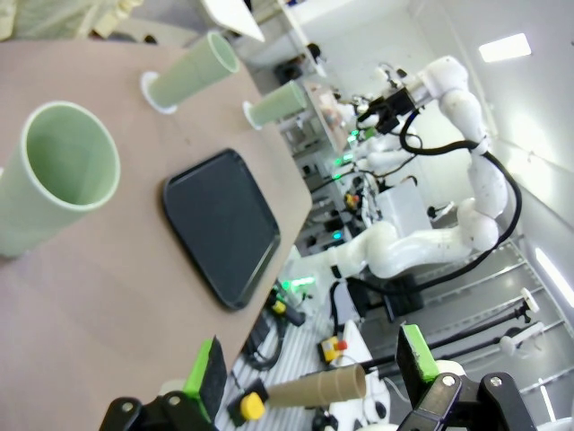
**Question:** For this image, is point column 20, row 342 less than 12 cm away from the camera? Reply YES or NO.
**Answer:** NO

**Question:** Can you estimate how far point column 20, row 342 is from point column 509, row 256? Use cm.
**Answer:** approx 456.5 cm

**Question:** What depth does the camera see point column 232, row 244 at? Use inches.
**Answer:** It's about 24.9 in away.

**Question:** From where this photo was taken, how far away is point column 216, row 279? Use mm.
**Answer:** About 549 mm from the camera.

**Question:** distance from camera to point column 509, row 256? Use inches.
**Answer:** Roughly 139.1 in from the viewpoint.

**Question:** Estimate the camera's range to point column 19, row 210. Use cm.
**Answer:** 18.0 cm.

